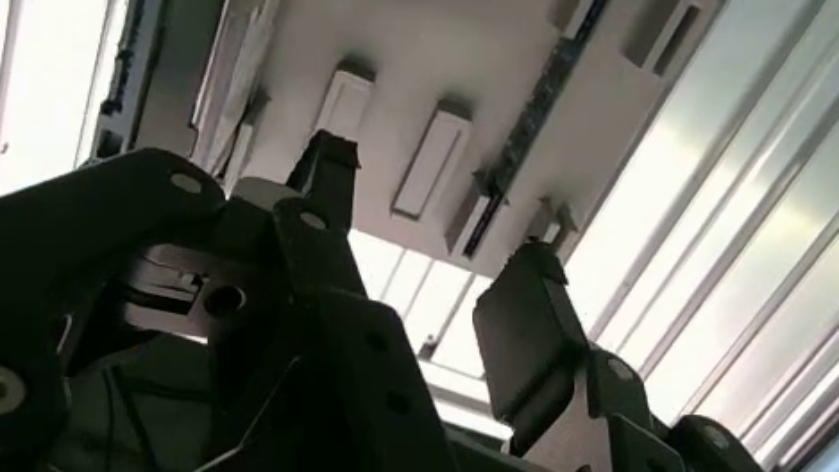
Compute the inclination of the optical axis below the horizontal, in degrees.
63 deg
